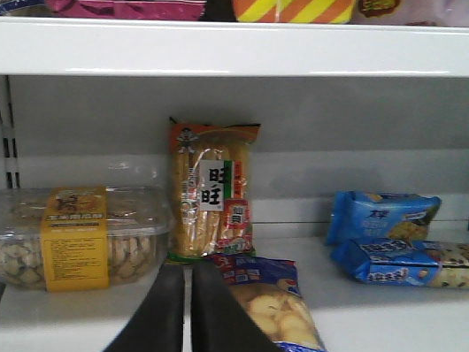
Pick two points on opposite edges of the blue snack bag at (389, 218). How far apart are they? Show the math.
Actual span ≈ 14.4 cm
Edges: (332, 218), (433, 218)
Span in the image = 433 − 332 = 101 px
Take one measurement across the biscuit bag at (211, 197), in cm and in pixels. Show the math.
Actual span ≈ 17.6 cm
Edges: (210, 253), (214, 127)
Span in the image = √((214 − 210)² + (253 − 127)²) = 126 px
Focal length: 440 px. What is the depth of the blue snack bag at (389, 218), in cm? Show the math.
Depth = focal length × actual span / span in the image = 440 × 14.4 / 101 = 62.7 cm
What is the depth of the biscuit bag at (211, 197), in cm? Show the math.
Depth = focal length × actual span / span in the image = 440 × 17.6 / 126 = 61.5 cm
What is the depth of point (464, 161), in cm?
72.6
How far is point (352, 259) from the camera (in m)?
0.582
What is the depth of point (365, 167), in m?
0.704
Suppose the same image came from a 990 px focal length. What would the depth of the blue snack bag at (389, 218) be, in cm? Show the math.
Depth = focal length × actual span / span in the image = 990 × 14.4 / 101 = 141.1 cm
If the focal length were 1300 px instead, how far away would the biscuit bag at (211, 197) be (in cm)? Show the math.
Depth = focal length × actual span / span in the image = 1300 × 17.6 / 126 = 181.6 cm
